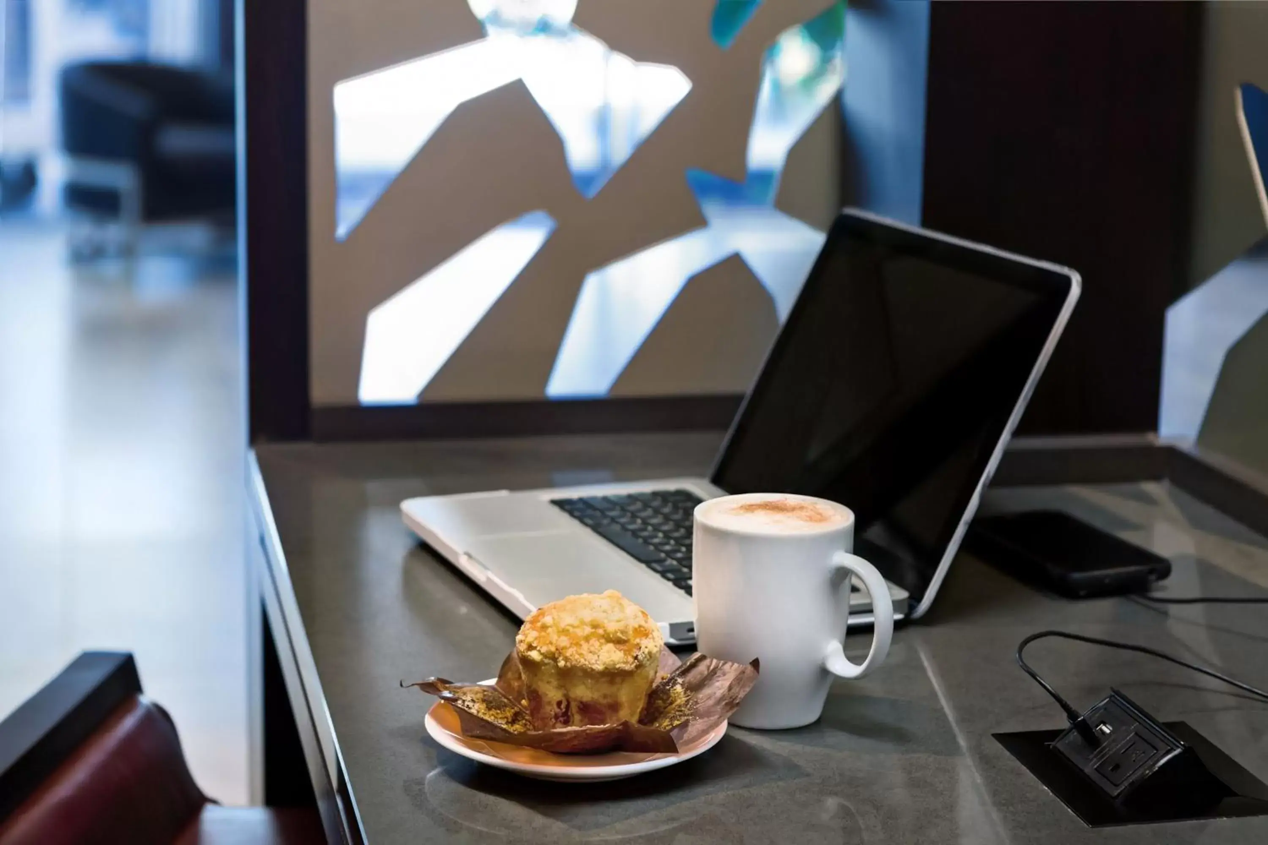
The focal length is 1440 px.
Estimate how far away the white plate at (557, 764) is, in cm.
67.7
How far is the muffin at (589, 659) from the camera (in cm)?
69.7
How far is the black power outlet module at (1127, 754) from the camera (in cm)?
70.3
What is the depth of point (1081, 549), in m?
1.047
